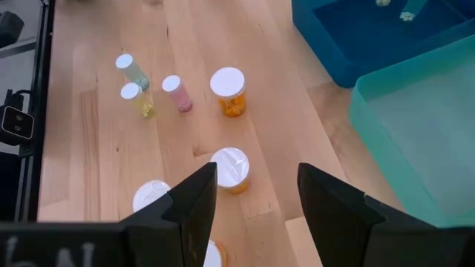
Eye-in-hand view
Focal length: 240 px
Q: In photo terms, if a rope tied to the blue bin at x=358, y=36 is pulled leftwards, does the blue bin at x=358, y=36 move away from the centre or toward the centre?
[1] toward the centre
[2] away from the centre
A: 1
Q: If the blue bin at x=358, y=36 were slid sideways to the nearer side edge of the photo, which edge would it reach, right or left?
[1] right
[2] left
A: 1
